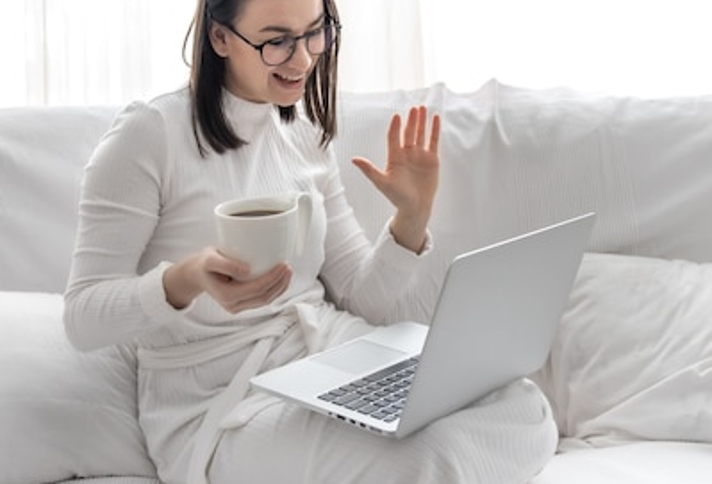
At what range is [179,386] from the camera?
1.50 m

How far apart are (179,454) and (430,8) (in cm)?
117

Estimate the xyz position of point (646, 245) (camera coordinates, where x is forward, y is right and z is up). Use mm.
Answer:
(1830, 503, -6)

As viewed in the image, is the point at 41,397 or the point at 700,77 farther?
the point at 700,77

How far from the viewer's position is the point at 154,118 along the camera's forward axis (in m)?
1.44

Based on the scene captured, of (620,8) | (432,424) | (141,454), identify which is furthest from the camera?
(620,8)

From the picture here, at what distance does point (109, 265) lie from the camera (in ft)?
4.64

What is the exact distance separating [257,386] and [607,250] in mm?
751

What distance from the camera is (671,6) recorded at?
222cm

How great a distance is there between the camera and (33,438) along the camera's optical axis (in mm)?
1461

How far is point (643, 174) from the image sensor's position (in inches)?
72.4

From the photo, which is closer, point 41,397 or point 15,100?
point 41,397

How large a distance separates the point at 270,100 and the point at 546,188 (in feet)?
1.84

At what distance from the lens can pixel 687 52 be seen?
2.24 metres

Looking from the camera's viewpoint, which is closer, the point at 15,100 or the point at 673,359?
the point at 673,359

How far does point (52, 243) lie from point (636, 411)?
0.97 metres

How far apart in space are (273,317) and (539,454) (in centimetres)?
44

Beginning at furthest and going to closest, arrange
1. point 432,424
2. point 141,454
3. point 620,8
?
1. point 620,8
2. point 141,454
3. point 432,424

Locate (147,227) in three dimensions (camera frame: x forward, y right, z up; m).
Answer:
(1.44, -0.28, 0.02)

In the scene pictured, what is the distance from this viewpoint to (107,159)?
1419 mm

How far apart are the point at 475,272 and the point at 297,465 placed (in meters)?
0.35

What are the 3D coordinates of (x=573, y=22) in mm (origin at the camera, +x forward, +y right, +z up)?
(2244, 462, 465)

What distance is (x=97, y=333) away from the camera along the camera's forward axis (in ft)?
4.58
